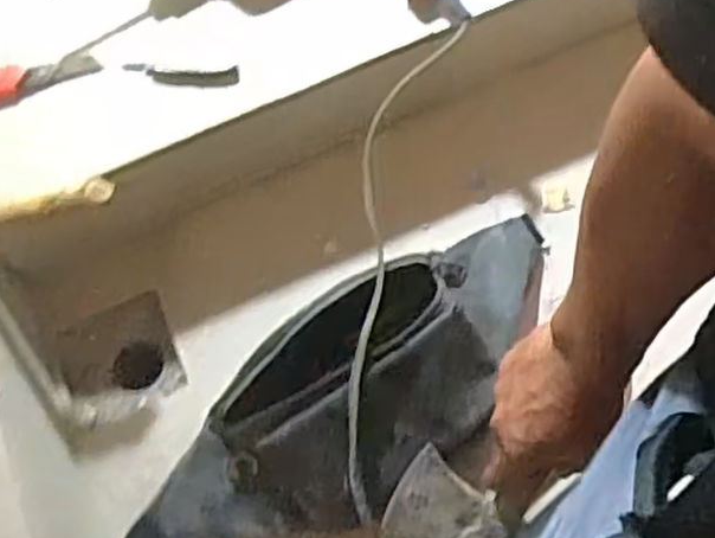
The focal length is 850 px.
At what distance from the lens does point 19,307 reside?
79.0cm

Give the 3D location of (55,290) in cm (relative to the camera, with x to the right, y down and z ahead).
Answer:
(-26.1, 1.6, 79.7)

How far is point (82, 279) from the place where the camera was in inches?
31.49

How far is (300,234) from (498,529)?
0.321 meters

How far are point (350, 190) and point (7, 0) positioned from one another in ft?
1.587

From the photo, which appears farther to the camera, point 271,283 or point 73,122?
point 271,283

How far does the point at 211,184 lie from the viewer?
78.3 centimetres

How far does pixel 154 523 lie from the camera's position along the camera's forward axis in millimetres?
737

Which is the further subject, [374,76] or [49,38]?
[49,38]

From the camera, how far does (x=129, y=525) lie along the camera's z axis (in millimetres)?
712

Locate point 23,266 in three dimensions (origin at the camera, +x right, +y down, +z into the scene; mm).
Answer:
(-283, -6, 783)

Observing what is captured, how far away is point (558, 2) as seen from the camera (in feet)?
2.419

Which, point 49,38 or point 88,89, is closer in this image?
point 88,89

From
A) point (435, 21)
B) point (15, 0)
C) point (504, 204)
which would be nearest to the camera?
point (435, 21)

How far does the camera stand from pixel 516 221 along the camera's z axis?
77.5cm

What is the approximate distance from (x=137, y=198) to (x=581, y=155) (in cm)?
41.2

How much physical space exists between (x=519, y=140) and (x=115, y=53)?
374 mm

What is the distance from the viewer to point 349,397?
0.685 meters

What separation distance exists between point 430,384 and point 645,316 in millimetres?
251

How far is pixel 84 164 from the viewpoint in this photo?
0.730 metres

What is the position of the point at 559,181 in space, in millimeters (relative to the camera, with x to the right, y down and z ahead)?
(192, -82, 794)

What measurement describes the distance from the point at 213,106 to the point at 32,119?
0.494 ft

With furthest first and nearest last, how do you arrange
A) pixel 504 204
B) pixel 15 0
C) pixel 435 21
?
pixel 15 0 > pixel 504 204 > pixel 435 21
